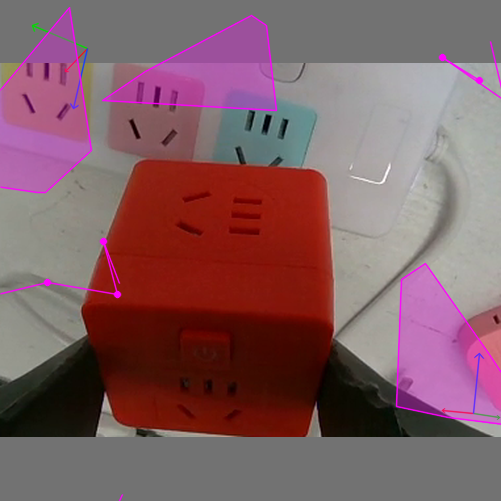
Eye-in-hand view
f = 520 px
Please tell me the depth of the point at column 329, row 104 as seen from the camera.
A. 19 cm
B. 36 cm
A
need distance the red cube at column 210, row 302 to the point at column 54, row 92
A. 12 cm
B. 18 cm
A
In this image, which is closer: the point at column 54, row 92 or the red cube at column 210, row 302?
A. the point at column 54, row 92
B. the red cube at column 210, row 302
B
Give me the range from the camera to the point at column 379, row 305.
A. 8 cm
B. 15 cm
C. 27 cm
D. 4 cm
C
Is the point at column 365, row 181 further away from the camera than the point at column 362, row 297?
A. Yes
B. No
B
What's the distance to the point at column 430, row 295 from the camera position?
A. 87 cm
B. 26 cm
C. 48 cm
B
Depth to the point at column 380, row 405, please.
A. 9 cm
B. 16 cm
A
